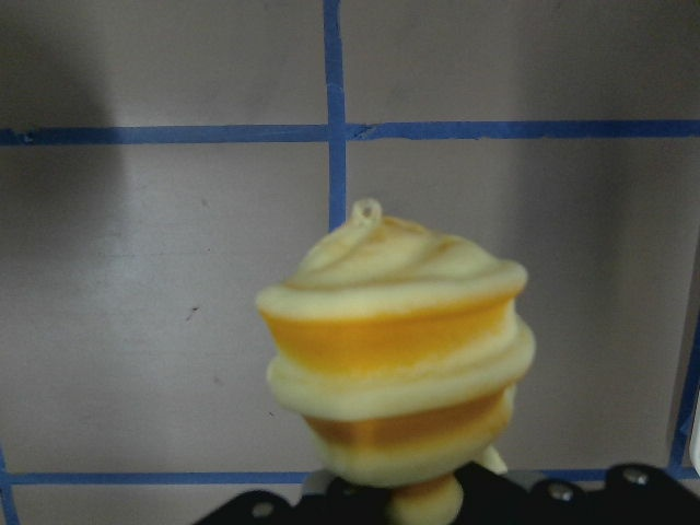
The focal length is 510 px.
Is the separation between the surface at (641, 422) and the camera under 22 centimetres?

No

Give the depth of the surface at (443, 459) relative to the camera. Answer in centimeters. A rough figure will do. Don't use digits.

Ten centimetres

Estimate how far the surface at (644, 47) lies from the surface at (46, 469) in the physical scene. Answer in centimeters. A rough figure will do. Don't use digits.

Forty-eight centimetres

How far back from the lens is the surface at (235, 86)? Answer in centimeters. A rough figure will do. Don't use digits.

Twenty-nine centimetres

